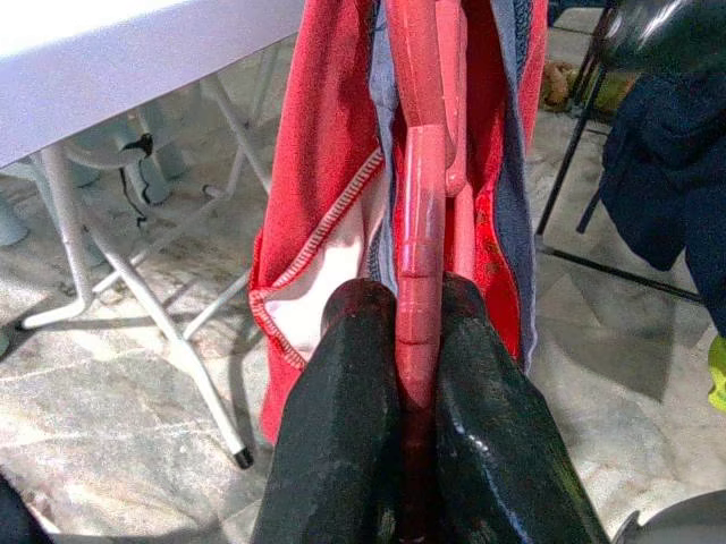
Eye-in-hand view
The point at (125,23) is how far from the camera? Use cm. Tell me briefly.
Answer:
That's 21 cm.
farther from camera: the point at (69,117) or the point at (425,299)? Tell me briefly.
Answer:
The point at (69,117), I'd say.
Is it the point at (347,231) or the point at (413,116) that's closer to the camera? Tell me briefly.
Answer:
The point at (413,116) is closer to the camera.
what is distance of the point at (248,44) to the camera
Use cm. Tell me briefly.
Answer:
Close to 28 cm.
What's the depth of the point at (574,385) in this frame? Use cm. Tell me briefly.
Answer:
Looks like 92 cm.
